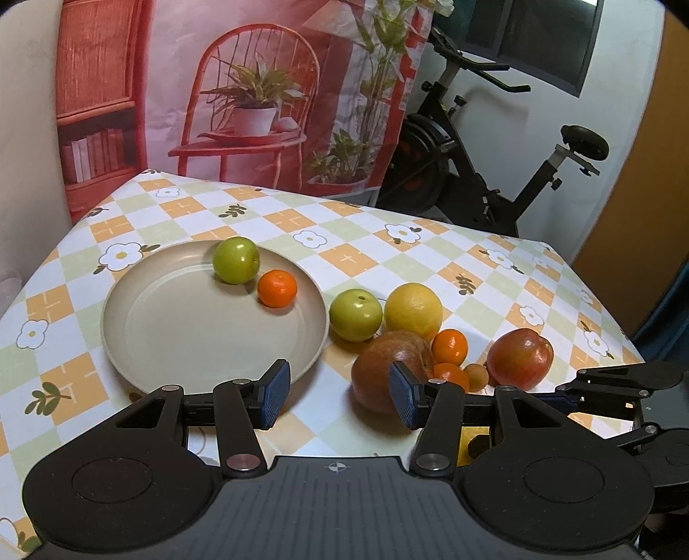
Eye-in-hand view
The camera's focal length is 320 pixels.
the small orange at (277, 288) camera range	286 mm
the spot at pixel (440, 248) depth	476 mm
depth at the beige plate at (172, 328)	249 mm
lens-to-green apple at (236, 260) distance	288 mm
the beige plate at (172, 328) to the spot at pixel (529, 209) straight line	1572 mm
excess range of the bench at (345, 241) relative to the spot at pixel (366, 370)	212 mm
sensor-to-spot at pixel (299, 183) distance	1068 mm
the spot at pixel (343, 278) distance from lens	365 mm
